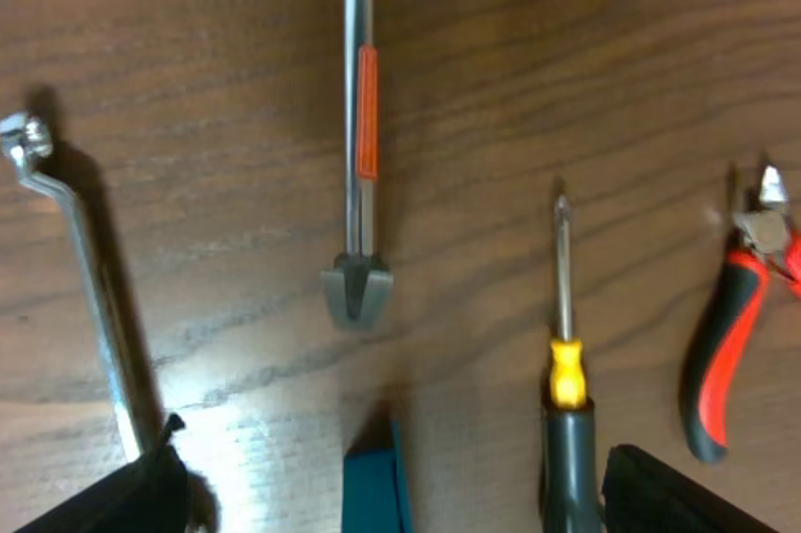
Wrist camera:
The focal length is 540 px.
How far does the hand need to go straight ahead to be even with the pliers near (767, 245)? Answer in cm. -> That'd be 10.4 cm.
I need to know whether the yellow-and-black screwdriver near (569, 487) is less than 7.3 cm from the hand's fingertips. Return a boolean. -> false
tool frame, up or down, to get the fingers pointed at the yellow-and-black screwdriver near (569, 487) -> It's down.
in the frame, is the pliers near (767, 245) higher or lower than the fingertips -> The pliers near (767, 245) is higher in the frame.
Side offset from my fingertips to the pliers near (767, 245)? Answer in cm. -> Roughly 13.0 cm to the right.
